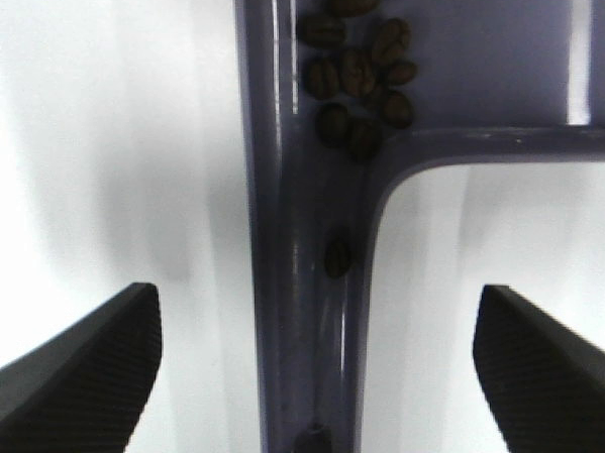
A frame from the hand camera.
remaining gripper advance to the single bean near (338, 256)? Use cm. A rough figure will do. Leave out the unit.
5
Does the TCP fall short of the coffee beans near (360, 65) after 12 cm along its heading? Yes or no?
no
Which way and how far, horizontally and vertically, to line the fingers up with the coffee beans near (360, 65)? Use cm. A rough figure will do. Leave out the unit. Use signs: + is right and down.
+1, -5
